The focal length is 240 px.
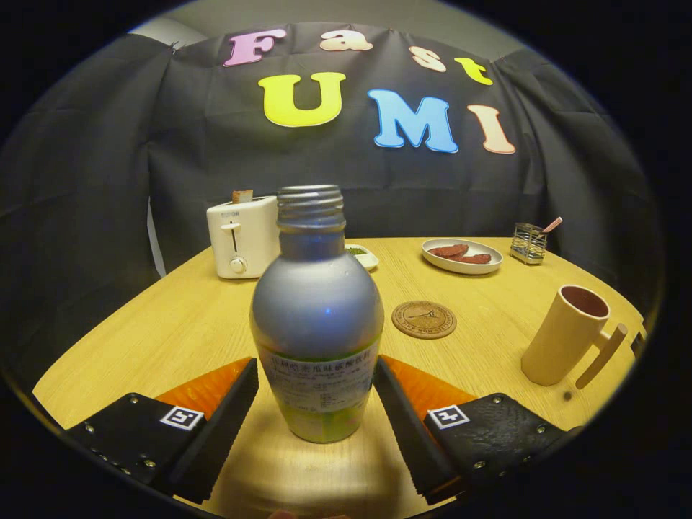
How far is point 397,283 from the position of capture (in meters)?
0.420

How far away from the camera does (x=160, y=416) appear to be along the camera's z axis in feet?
0.160

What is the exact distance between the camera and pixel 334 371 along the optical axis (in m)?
0.092

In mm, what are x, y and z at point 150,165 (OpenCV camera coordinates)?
(-731, -436, 601)

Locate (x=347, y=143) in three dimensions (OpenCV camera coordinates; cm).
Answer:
(1.7, -43.9, 69.7)

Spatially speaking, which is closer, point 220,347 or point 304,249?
point 304,249

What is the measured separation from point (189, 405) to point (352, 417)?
0.321 feet

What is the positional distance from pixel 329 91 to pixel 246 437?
0.980m

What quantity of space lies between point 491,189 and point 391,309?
0.826 metres

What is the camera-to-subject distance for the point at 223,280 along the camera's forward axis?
0.418 m

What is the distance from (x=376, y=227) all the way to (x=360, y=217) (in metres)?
0.067

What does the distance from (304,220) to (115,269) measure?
2.817 ft

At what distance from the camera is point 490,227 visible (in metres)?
0.850

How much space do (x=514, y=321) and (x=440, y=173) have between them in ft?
2.224

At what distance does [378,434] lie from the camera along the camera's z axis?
0.439 ft

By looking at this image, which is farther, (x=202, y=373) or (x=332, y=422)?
(x=202, y=373)

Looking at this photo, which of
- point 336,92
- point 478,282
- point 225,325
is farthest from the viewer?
point 336,92

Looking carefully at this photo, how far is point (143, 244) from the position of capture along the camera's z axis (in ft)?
2.075

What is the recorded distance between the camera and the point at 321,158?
0.702 meters

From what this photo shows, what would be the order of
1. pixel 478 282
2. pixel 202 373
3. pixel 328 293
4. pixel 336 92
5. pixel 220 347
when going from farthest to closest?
pixel 336 92
pixel 478 282
pixel 220 347
pixel 202 373
pixel 328 293

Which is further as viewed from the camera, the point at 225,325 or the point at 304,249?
the point at 225,325

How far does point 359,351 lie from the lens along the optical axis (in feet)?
0.310

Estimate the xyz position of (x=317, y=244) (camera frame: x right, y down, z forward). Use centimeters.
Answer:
(-1.1, -0.7, 9.1)
